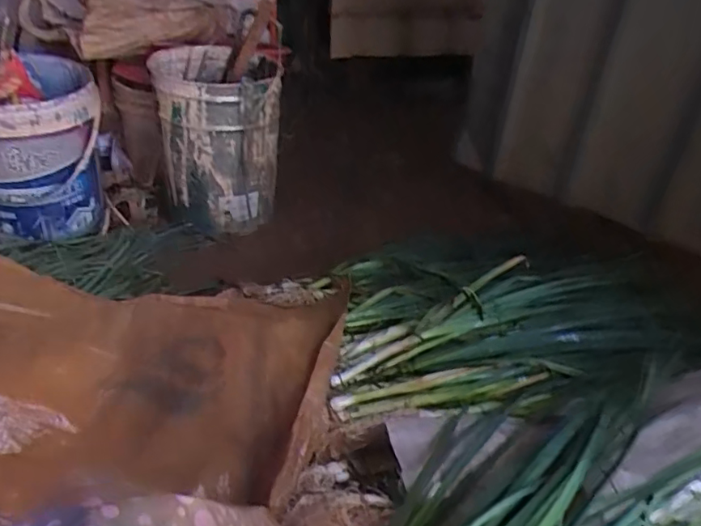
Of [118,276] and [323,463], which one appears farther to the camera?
[118,276]

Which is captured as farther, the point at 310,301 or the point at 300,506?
the point at 310,301

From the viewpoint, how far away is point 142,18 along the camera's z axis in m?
1.123

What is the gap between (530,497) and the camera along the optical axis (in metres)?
0.526

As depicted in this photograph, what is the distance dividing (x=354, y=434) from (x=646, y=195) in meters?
0.993

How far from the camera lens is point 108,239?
3.903ft

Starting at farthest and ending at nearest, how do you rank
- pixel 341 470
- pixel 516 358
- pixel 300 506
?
1. pixel 516 358
2. pixel 341 470
3. pixel 300 506

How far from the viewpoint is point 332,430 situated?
73.9 centimetres

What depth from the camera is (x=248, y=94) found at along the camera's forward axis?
119.2cm

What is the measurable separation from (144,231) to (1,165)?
0.315 m

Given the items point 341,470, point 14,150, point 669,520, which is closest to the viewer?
point 669,520

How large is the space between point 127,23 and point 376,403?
2.928 feet

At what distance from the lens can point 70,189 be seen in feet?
3.589

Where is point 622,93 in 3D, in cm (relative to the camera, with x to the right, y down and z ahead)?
(63.7, -39.6, 131.3)

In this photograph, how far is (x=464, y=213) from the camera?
167.6 cm

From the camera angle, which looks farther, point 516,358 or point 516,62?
point 516,62

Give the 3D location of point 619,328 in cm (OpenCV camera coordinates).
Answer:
(41.5, 10.1, 86.6)

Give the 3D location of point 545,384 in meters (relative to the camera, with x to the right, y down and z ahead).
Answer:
(0.276, 0.172, 0.793)

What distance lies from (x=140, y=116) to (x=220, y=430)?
2.774 ft

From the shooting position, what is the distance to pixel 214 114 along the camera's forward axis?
45.02 inches

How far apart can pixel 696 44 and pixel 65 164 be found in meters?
1.296

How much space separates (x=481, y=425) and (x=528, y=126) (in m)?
1.121

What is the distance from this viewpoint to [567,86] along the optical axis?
4.795 ft
